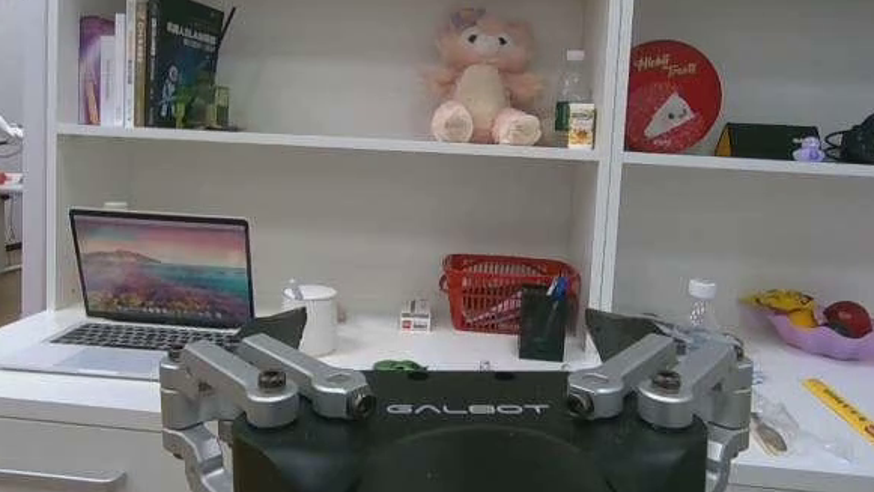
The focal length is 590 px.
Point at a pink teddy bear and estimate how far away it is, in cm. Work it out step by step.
Pixel: (483, 82)
Opposite edges: (432, 75), (539, 78)
Span in pixels = √((539 − 432)² + (78 − 75)²) = 107 px
Physical span ≈ 19.8 cm
Depth = focal length × physical span ÷ span in pixels = 590 × 19.8 ÷ 107 = 109.2 cm
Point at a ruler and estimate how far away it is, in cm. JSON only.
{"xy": [835, 402], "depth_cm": 85.0}
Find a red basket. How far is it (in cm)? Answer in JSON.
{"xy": [483, 285], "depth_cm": 105.5}
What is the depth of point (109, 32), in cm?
109.8
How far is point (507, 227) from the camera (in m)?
1.223
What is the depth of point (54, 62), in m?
1.033
